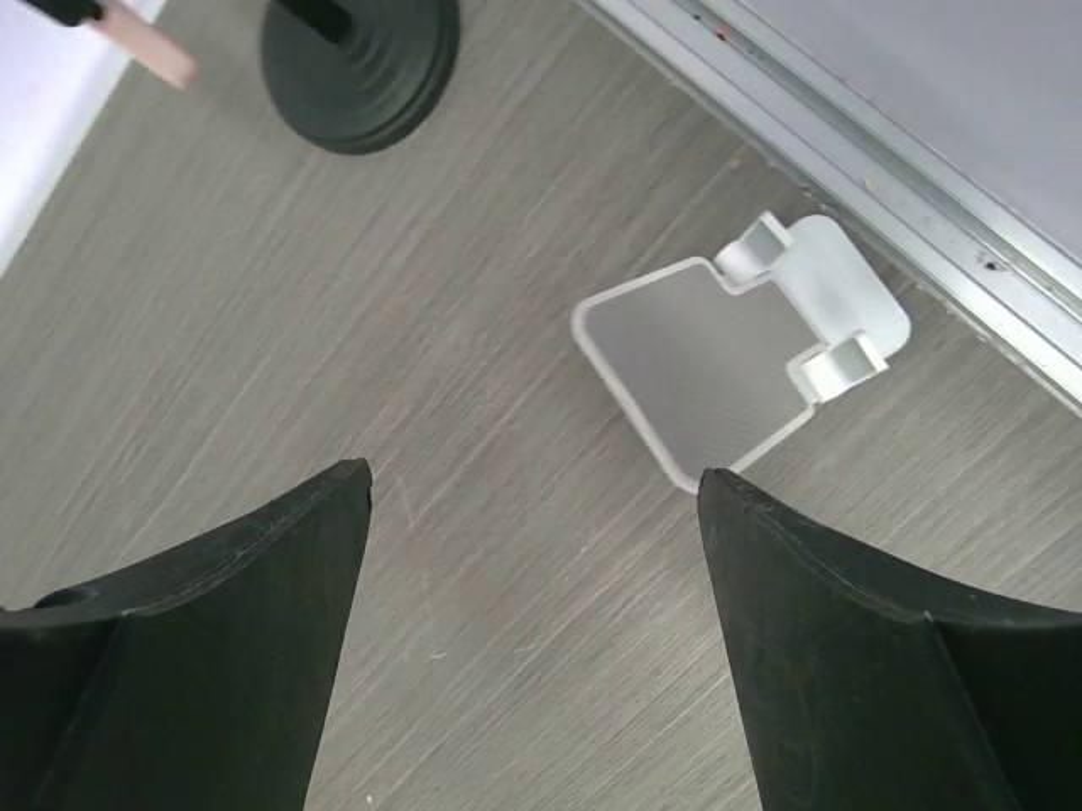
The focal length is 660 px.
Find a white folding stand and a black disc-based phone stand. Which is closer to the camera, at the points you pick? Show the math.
White folding stand: at (719, 353), depth ~ 20.6 cm
Black disc-based phone stand: at (359, 71), depth ~ 32.5 cm
Depths: 20.6 < 32.5
Closer: white folding stand
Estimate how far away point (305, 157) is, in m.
0.356
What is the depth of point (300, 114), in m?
0.339
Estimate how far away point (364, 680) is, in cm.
35.2
